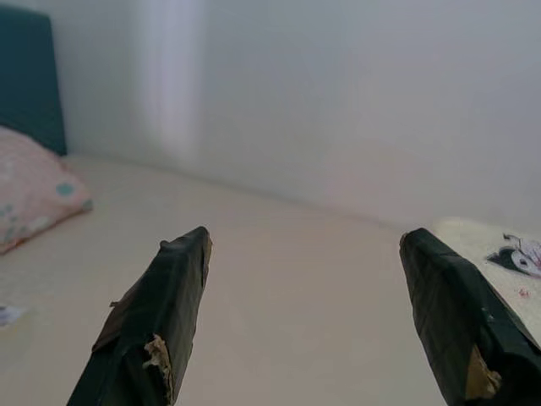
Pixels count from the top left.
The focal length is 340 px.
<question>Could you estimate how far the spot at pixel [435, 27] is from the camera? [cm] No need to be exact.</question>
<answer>I'd say 84 cm.</answer>
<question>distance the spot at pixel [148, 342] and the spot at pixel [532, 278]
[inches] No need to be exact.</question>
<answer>Just about 39 in.</answer>
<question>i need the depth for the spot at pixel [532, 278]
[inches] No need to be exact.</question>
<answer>Maybe 31 in.</answer>
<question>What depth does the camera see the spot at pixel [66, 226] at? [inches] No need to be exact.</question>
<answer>About 32 in from the camera.</answer>
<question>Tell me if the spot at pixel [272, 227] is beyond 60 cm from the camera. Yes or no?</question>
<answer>yes</answer>
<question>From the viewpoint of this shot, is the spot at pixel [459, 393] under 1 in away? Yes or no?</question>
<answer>no</answer>
